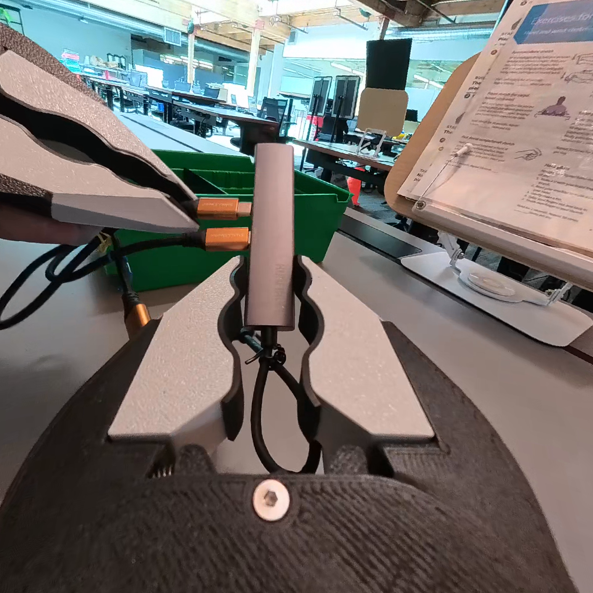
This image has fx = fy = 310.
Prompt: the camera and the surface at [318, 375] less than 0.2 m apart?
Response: yes

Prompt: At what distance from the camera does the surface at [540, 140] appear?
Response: around 0.360 m

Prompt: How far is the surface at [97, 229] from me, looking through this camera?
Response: around 0.147 m

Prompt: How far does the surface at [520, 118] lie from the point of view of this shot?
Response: around 0.374 m

